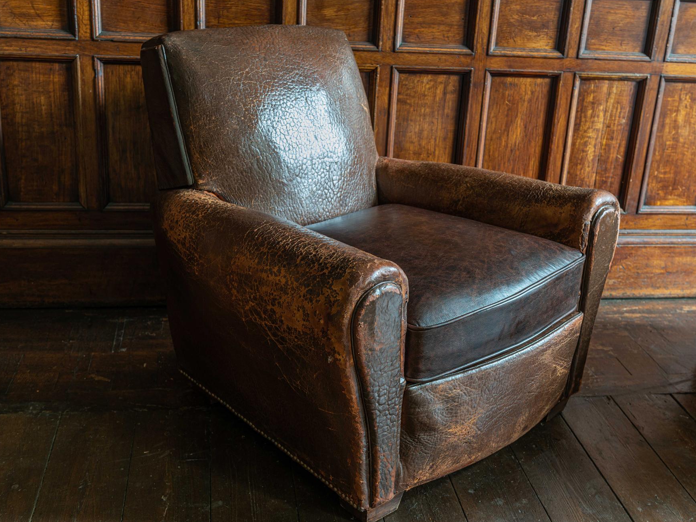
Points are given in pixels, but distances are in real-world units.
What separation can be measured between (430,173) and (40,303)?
1.26 meters

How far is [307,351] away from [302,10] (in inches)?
47.7

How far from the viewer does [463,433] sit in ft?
4.06

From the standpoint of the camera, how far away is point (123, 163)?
2.00m

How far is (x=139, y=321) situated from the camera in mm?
2018

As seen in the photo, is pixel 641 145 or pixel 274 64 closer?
pixel 274 64

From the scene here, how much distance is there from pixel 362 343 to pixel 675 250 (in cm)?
170

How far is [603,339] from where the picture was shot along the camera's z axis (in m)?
1.99

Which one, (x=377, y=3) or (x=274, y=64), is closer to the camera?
(x=274, y=64)

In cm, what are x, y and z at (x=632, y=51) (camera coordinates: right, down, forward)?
(91, -67, 207)

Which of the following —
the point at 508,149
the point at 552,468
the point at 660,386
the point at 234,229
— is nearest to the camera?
the point at 234,229

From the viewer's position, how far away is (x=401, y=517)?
1.26 meters

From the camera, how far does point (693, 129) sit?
2.19m

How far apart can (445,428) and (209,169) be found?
731mm

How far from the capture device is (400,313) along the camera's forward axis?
1064 mm

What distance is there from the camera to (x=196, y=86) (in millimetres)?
1419

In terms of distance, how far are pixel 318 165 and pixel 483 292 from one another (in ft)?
1.93

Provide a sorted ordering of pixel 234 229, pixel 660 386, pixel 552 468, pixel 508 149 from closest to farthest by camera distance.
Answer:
pixel 234 229, pixel 552 468, pixel 660 386, pixel 508 149

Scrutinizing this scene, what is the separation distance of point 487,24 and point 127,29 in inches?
41.4

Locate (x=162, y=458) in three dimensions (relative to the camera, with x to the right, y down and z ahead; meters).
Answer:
(-0.39, 0.42, 1.40)

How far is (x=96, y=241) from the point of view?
80.3 inches

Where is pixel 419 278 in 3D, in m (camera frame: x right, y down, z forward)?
(0.13, 0.03, 1.20)

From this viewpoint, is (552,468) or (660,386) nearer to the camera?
(552,468)
